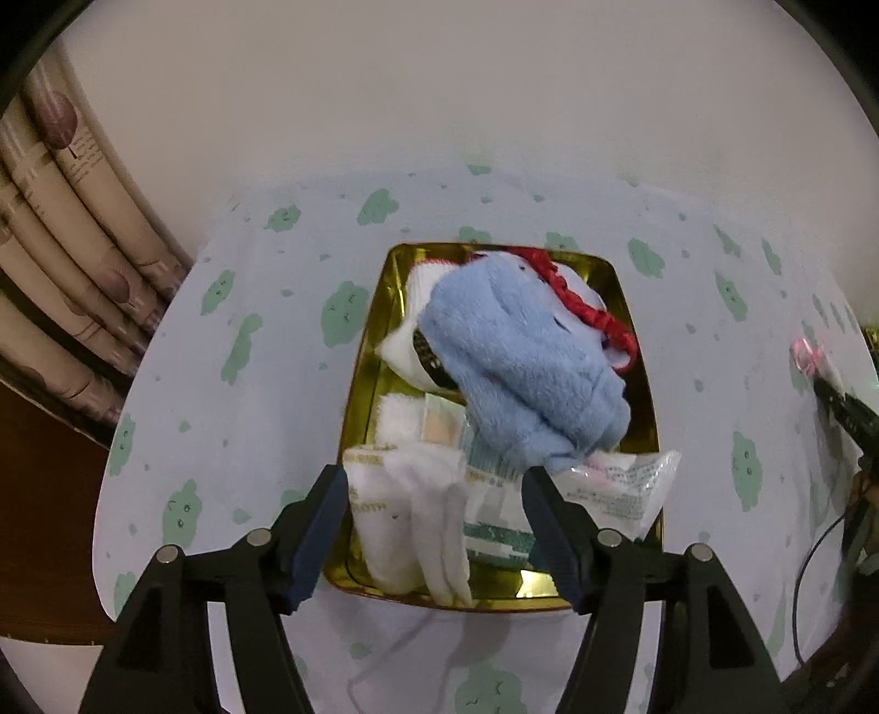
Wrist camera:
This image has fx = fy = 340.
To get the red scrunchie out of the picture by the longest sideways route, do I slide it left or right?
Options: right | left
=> left
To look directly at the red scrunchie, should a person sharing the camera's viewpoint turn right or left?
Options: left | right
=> right
